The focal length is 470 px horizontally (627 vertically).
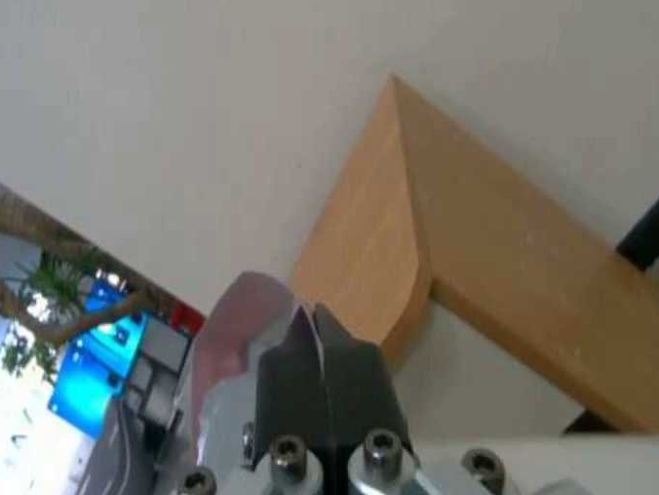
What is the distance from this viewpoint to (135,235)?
2.470ft

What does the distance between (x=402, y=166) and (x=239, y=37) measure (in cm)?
29.7

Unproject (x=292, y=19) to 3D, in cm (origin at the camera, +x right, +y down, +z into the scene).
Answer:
(-4.8, -22.0, 62.1)

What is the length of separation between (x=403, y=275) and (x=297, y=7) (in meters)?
0.366

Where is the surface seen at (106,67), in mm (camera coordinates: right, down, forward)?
(-311, -189, 645)

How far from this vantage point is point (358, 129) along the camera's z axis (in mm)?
678

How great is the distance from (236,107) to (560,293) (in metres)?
0.439

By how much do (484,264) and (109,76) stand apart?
536 millimetres

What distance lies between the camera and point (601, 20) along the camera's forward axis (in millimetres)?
627

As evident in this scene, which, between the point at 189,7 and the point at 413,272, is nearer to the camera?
the point at 413,272

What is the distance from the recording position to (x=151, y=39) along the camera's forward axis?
630mm

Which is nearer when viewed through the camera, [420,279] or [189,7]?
[420,279]

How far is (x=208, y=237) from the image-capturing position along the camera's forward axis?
0.749 metres

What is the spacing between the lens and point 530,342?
36.3 cm

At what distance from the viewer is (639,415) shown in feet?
1.273

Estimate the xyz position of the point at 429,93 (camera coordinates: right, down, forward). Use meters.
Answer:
(0.131, -0.153, 0.656)

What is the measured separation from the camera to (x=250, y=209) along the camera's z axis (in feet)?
2.383

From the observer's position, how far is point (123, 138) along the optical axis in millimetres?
685

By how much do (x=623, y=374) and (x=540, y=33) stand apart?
350 millimetres

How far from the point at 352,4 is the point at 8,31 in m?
0.472
